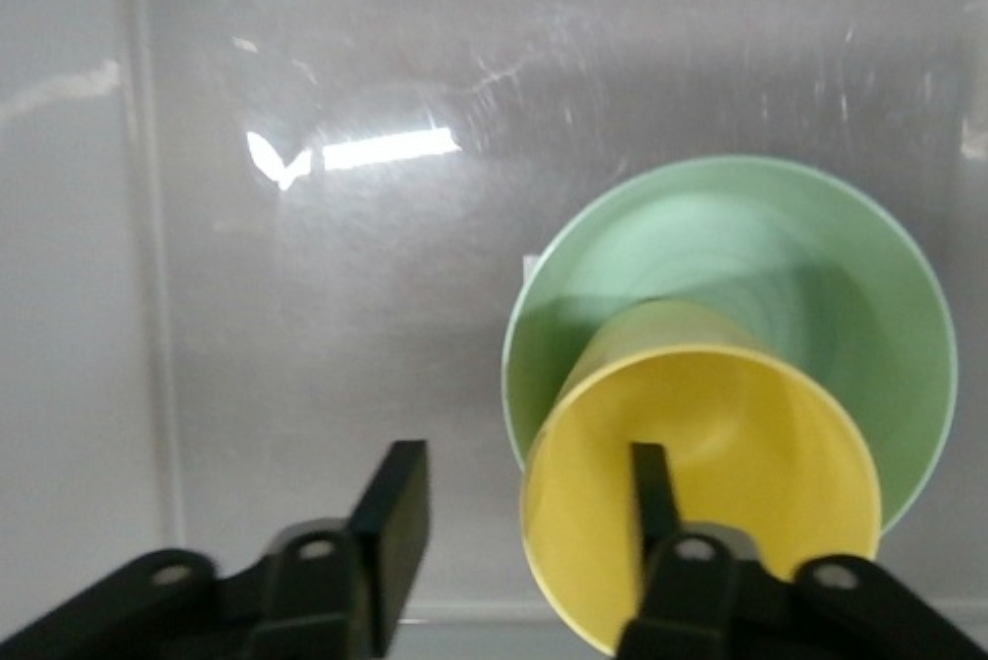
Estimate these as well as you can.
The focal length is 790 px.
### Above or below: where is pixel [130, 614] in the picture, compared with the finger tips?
below

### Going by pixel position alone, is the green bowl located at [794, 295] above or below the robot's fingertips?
above

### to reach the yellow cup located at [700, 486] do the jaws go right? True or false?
true

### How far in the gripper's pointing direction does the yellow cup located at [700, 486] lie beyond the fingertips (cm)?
approx. 6.8 centimeters

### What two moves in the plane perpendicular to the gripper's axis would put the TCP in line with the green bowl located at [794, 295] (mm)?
80 millimeters right, 31 millimeters up

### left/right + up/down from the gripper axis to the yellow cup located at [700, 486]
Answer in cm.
4.8 centimeters right, 2.3 centimeters down

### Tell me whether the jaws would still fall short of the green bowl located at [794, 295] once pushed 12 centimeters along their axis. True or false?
false

